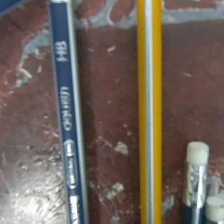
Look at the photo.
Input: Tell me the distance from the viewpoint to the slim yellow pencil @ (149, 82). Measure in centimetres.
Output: ~7.9 centimetres.
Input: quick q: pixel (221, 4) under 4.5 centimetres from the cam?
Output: No.
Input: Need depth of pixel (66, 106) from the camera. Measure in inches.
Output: ~3.2 inches.
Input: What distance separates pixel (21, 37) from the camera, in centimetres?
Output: ~8.4 centimetres.
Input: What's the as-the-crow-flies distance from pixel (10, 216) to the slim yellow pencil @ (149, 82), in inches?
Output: ~2.6 inches.
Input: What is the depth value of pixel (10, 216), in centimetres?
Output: ~9.8 centimetres.
